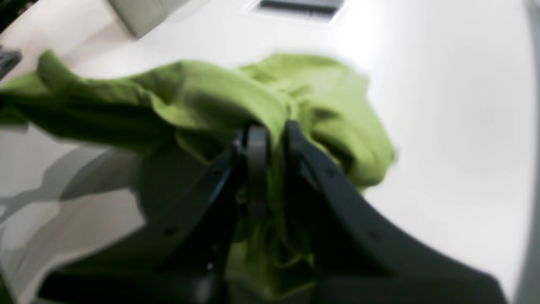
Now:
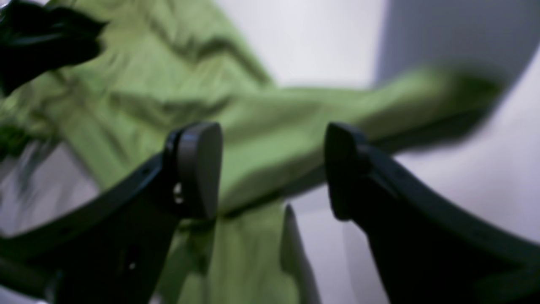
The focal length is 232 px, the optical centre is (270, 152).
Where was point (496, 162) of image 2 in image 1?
out of view
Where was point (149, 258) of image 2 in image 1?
on the gripper
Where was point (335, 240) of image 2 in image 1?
out of view
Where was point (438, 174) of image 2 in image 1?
out of view
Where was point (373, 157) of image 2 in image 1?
on the gripper
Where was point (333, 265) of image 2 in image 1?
out of view
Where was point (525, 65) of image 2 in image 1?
out of view
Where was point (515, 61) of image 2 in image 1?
out of view
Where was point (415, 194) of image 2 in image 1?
on the gripper
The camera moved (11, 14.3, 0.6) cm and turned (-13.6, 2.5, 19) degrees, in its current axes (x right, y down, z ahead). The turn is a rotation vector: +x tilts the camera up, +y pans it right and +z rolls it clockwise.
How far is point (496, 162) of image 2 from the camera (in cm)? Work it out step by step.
Same point in image 1: out of view, so can't triangulate
Depth by eye ≈ 14.5 cm
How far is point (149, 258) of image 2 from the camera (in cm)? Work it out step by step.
Same point in image 1: it moves with the camera, so can't triangulate
Depth by eye ≈ 7.3 cm
